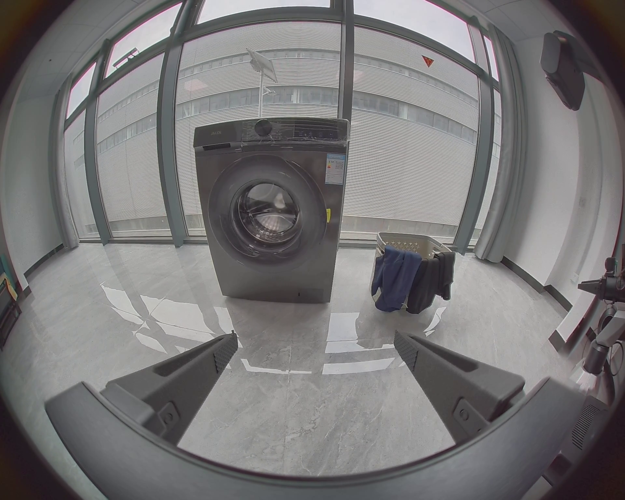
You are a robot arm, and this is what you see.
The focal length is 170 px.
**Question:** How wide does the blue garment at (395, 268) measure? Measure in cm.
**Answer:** 18.1 cm

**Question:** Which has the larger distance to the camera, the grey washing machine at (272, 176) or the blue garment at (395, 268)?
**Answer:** the blue garment

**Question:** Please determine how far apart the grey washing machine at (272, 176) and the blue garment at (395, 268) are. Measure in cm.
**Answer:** 61.3 cm

